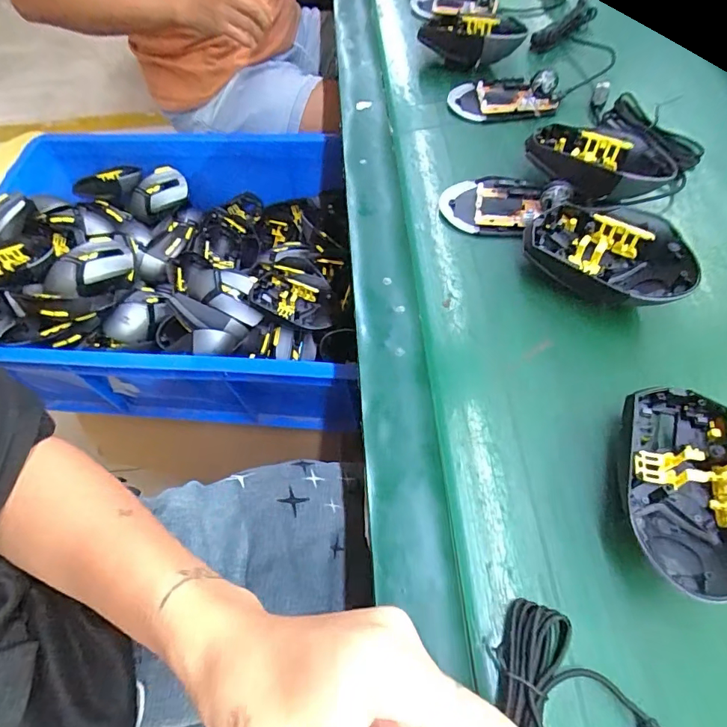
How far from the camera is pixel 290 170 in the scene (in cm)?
78.3

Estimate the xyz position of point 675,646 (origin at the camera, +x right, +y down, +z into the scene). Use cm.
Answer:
(17.0, 15.4, 25.0)

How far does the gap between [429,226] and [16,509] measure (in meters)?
0.36

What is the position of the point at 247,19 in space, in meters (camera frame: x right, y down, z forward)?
(-0.161, -0.481, 0.640)

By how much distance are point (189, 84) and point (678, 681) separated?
96.9 centimetres

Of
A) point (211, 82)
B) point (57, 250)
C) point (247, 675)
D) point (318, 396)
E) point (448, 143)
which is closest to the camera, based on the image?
point (247, 675)

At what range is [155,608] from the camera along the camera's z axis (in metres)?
0.21

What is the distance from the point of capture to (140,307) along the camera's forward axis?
0.64 meters

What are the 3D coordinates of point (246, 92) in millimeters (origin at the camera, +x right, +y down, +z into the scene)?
(-207, -479, 809)

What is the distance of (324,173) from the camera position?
30.66 inches

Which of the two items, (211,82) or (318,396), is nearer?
(318,396)

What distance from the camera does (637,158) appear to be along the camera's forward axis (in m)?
0.40

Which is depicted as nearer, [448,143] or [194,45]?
[448,143]

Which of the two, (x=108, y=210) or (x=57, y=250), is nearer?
(x=57, y=250)

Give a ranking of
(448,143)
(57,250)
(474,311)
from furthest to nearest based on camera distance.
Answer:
(57,250) → (448,143) → (474,311)

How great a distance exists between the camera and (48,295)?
597 millimetres

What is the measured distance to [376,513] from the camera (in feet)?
0.94

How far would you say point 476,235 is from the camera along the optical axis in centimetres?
39.8

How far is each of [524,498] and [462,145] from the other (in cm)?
34.9

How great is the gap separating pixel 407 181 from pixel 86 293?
0.46 metres

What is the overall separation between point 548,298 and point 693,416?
0.412 feet

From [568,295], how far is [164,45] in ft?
2.52

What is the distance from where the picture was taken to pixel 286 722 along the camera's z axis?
6.18 inches
